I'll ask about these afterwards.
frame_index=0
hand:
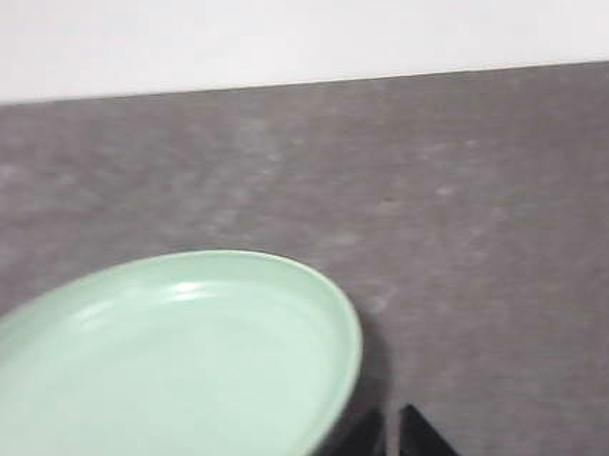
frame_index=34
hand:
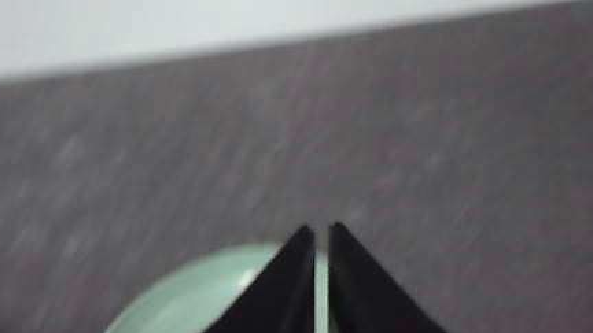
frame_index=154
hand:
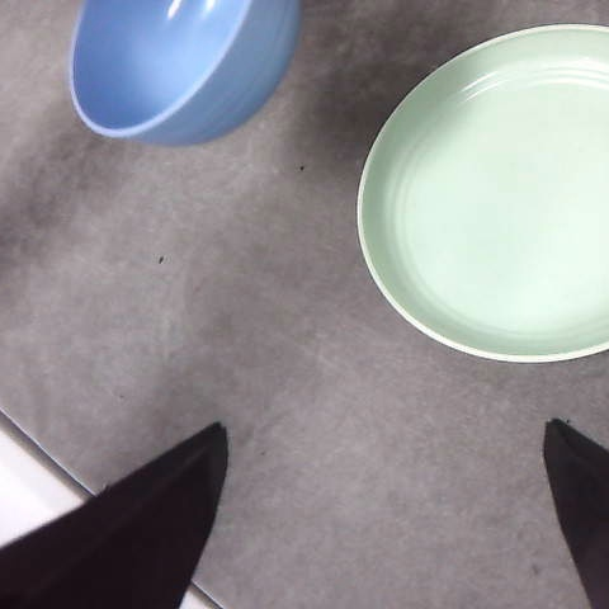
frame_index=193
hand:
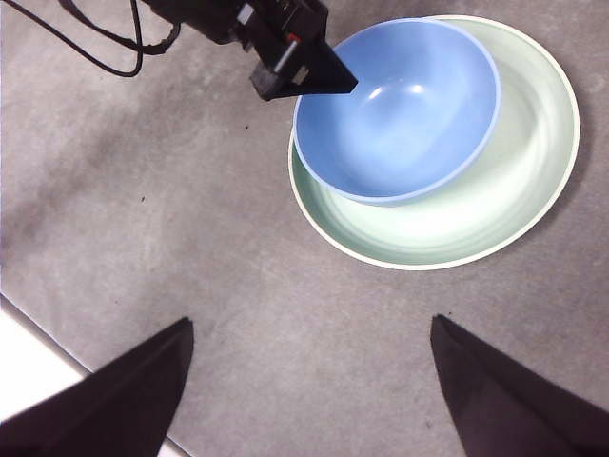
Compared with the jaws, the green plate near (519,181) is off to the right.
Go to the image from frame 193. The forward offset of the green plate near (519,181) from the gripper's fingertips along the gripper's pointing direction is 18 cm.
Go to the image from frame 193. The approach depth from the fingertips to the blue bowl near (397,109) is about 25 cm.
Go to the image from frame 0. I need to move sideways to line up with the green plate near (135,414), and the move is 12 cm left.
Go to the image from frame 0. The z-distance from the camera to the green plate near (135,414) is 31 cm.
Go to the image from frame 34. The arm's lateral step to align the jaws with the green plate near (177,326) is 10 cm left.
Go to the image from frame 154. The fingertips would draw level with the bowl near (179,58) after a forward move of 27 cm.
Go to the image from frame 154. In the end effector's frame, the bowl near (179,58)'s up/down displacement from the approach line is 8 cm up.
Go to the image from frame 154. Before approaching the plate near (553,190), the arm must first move 10 cm right and 1 cm up.
